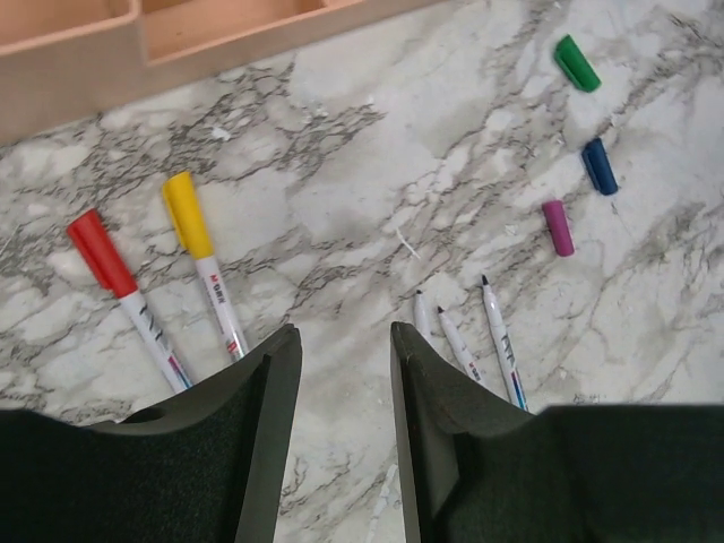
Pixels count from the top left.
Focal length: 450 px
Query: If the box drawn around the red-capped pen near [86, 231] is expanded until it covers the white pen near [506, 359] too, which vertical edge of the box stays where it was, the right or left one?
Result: left
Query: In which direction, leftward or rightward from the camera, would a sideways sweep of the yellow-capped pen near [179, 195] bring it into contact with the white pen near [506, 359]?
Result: rightward
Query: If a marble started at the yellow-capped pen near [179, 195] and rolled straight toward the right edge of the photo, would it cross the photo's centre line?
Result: yes
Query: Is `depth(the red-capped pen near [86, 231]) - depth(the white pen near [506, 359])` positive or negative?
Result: negative
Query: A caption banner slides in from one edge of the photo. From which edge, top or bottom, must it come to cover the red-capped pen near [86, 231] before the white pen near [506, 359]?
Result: top
